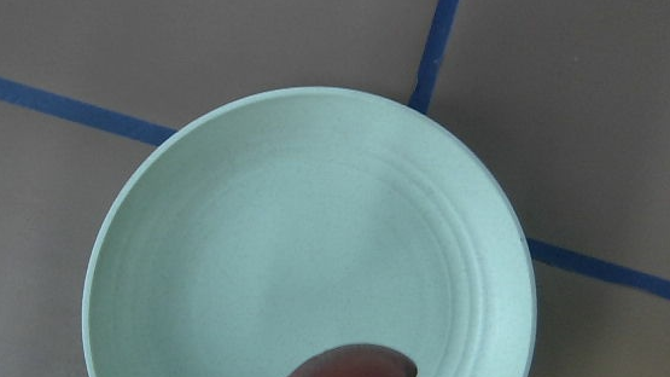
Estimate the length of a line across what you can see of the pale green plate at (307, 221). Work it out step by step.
True size ≈ 19.4 cm
Edges: (83, 302), (531, 269)
Apparent size = √((531 - 83)² + (302 - 269)²) = 449 px
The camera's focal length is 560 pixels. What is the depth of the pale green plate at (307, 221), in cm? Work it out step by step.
Distance from the camera = focal length · true size / apparent size = 560 · 19.4 / 449 = 24.2 cm
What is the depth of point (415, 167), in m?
0.26
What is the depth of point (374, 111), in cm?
24.3
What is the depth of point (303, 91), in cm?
23.6
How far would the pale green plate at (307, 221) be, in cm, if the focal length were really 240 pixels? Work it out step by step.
Distance from the camera = focal length · true size / apparent size = 240 · 19.4 / 449 = 10.4 cm
